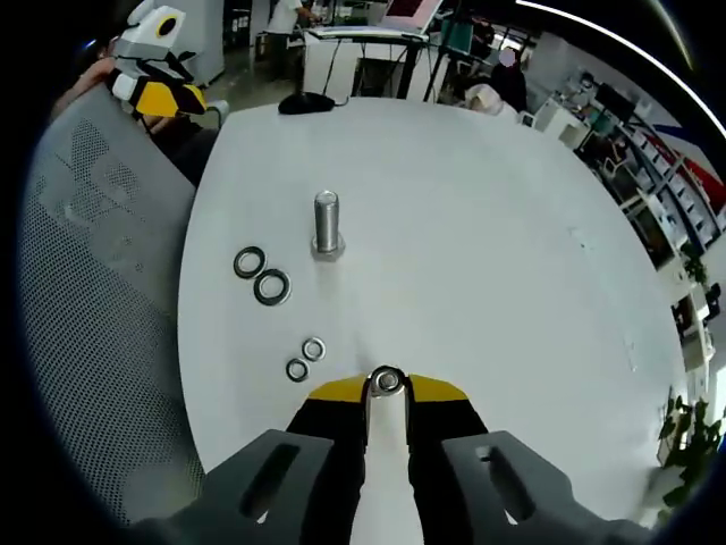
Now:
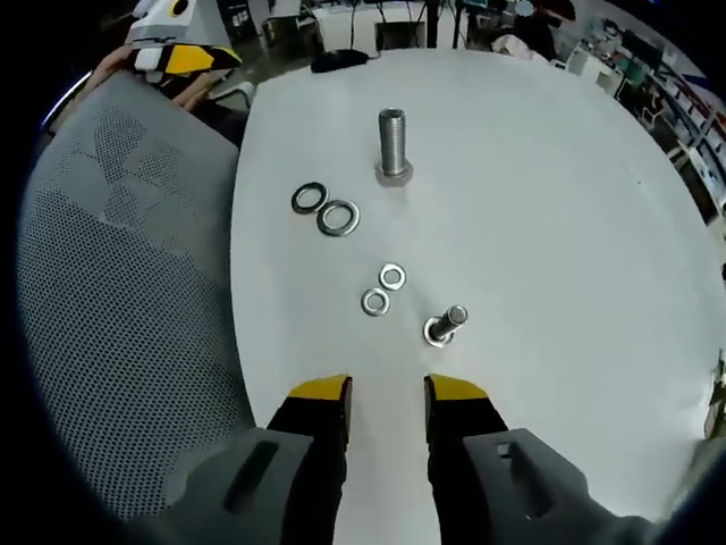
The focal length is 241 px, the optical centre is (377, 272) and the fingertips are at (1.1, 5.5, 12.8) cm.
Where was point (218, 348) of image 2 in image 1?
[165, 382]
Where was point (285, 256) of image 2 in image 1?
[224, 316]
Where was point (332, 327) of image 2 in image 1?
[261, 387]
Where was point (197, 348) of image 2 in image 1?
[144, 376]
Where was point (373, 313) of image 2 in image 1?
[296, 379]
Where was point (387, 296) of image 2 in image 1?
[308, 365]
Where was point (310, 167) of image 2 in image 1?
[254, 227]
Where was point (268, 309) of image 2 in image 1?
[208, 361]
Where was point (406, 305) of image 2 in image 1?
[325, 375]
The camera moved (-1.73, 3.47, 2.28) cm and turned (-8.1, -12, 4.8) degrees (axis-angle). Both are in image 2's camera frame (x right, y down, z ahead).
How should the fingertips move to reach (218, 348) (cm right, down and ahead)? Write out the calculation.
In image 1: (165, 382)
Lens distortion: too large to triangulate
Depth ≈ 16.7 cm
Right of the camera ≈ -13.7 cm
Down from the camera ≈ 6.6 cm
Offset = (right, down, depth) - fingertips = (-13.7, 6.6, 16.7) - (1.1, 5.5, 12.8) = (-14.8, 1.1, 3.9) cm
Would closing now pinch that exact spot? no
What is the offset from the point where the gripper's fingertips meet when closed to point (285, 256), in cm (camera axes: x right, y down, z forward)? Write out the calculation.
In image 1: (224, 316)
Lens distortion: too large to triangulate
Depth ≈ 18.7 cm
Right of the camera ≈ -7.5 cm
Down from the camera ≈ -1.3 cm
Offset = (right, down, depth) - fingertips = (-7.5, -1.3, 18.7) - (1.1, 5.5, 12.8) = (-8.6, -6.8, 5.9) cm
Would closing now pinch that exact spot? no
